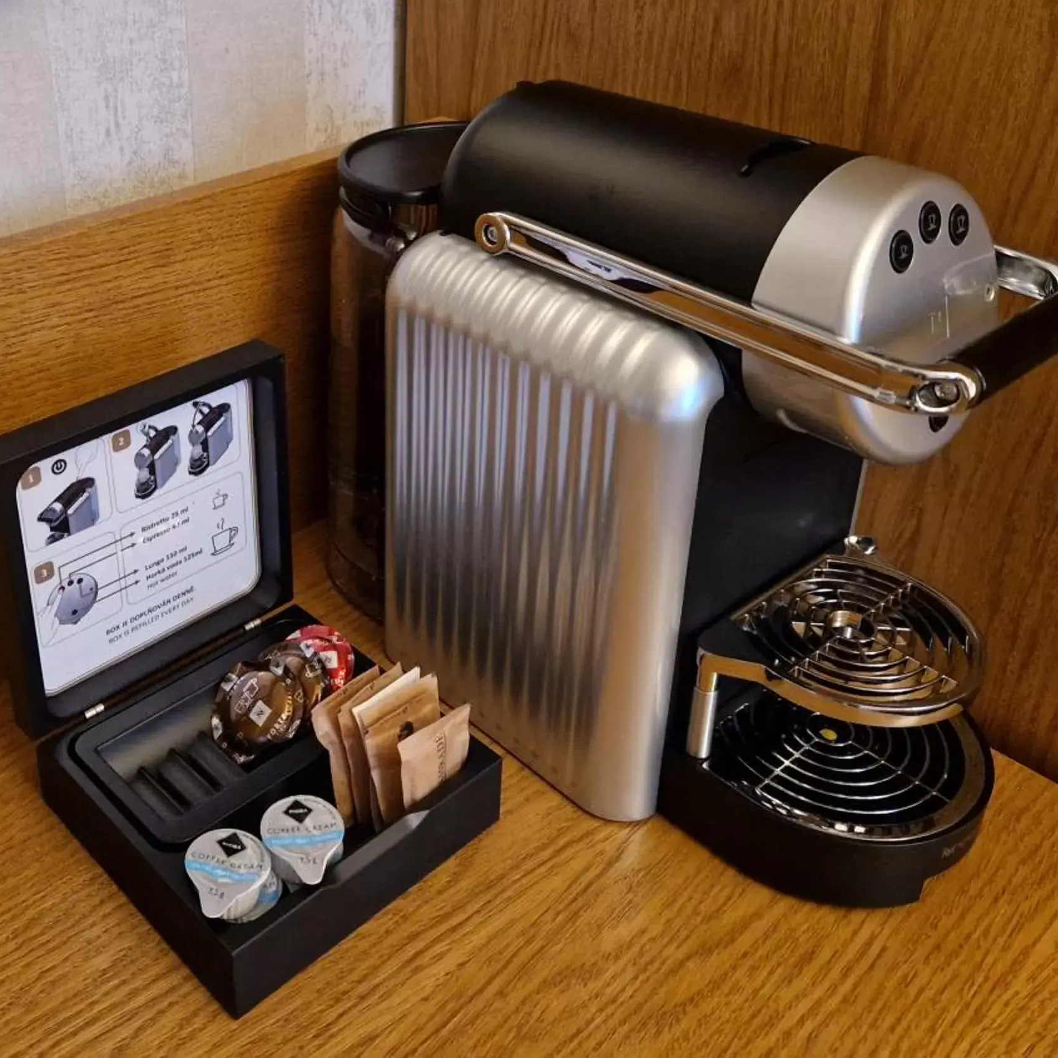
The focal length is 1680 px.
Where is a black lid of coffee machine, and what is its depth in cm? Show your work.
Location: (636, 179)
Endpoints: (456, 153), (798, 202)
Size in pixels = √((798 - 456)² + (202 - 153)²) = 345 px
Real size ≈ 13.2 cm
Depth = focal length · real size / size in pixels = 1680 · 13.2 / 345 = 64.3 cm
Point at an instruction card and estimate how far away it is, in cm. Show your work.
Location: (140, 534)
Endpoints: (42, 681), (249, 384)
Size in pixels = √((249 - 42)² + (681 - 384)²) = 362 px
Real size ≈ 15.9 cm
Depth = focal length · real size / size in pixels = 1680 · 15.9 / 362 = 73.8 cm
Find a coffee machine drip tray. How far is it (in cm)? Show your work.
Location: (834, 735)
Endpoints: (807, 897), (867, 540)
Size in pixels = √((867 - 807)² + (897 - 540)²) = 362 px
Real size ≈ 14.3 cm
Depth = focal length · real size / size in pixels = 1680 · 14.3 / 362 = 66.4 cm
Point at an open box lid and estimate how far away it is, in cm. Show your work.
Location: (138, 530)
Endpoints: (10, 692), (281, 354)
Size in pixels = √((281 - 10)² + (692 - 354)²) = 433 px
Real size ≈ 19.0 cm
Depth = focal length · real size / size in pixels = 1680 · 19.0 / 433 = 73.7 cm
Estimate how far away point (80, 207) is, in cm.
77.0
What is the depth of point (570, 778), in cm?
70.0
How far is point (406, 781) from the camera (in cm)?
65.9
